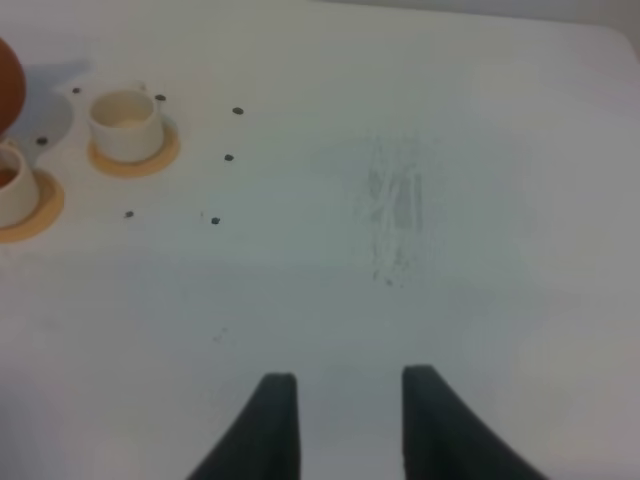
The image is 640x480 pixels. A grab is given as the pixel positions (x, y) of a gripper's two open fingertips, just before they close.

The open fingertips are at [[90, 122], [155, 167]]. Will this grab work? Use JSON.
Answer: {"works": true}

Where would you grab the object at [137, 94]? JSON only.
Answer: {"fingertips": [[80, 148], [178, 129]]}

